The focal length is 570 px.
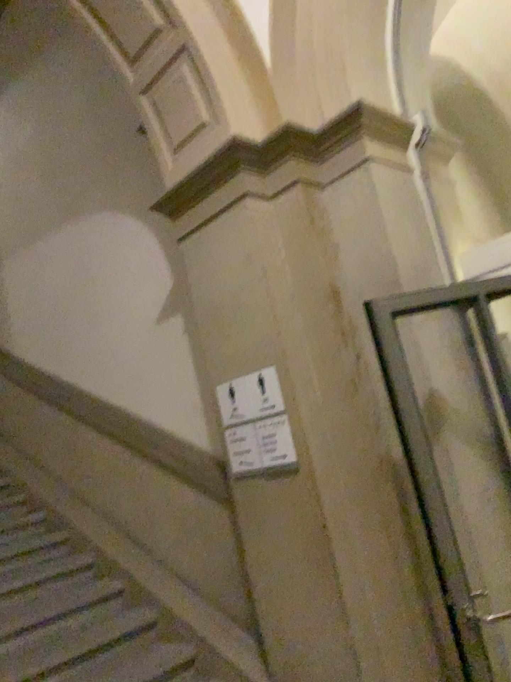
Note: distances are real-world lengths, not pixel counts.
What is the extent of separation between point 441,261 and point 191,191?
4.08 ft

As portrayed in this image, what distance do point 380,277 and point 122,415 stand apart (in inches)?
82.1

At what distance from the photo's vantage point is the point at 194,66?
2676 mm

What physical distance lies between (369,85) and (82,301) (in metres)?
2.78

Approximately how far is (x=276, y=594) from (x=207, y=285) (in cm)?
147

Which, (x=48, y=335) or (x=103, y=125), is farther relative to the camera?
(x=48, y=335)

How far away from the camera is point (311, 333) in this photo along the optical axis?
97.6 inches

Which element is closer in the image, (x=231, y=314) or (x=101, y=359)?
(x=231, y=314)

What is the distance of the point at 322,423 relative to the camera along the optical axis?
242 centimetres

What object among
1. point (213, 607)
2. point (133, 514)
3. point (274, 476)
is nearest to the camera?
point (274, 476)

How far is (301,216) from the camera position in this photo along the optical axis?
2.54 m

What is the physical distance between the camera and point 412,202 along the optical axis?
251 cm

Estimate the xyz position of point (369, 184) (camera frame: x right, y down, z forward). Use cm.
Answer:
(51, -66, 251)

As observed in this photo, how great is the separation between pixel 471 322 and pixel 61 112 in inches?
143

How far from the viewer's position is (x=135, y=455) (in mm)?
3713

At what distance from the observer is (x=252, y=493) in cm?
265

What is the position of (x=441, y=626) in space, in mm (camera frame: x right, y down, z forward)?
(741, 1153, 2236)

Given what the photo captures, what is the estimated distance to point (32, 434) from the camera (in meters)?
4.86

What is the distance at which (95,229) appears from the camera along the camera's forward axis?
13.9 feet

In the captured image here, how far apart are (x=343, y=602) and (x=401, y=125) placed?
210 centimetres

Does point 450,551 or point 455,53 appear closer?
point 450,551

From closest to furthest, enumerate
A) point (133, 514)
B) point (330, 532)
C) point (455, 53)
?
point (330, 532) < point (133, 514) < point (455, 53)

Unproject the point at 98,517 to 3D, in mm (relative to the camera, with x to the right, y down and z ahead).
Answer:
(-1075, 1263, 3910)
